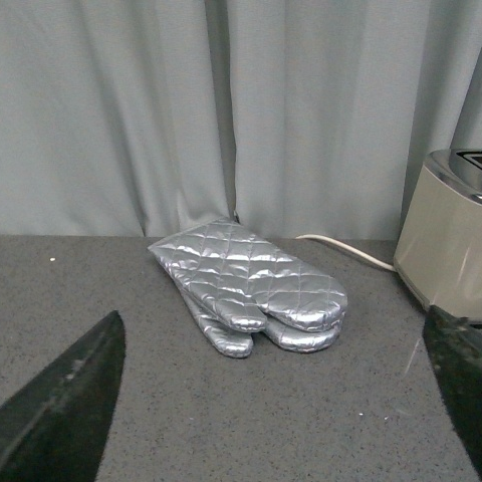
From the wrist camera, does the toaster show up left or right of the gripper?
=> With the gripper as reference, the toaster sits to the right.
